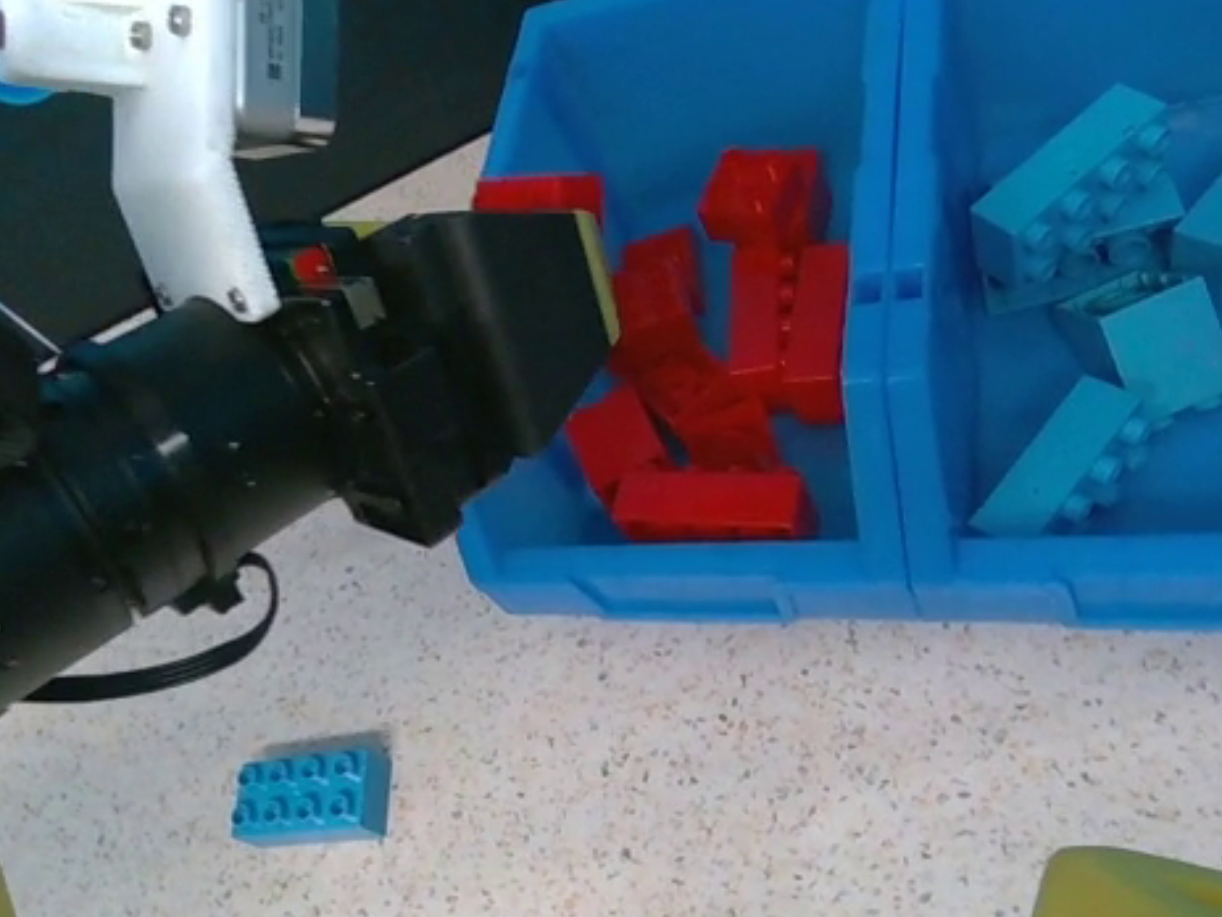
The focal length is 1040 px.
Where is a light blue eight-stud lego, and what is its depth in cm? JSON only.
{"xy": [1041, 217], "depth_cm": 33.2}
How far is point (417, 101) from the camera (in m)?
0.574
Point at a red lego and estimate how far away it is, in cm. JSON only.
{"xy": [662, 507], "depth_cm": 35.3}
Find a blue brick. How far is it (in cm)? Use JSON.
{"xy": [327, 797], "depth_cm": 40.8}
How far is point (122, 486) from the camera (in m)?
0.202
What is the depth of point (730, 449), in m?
0.390
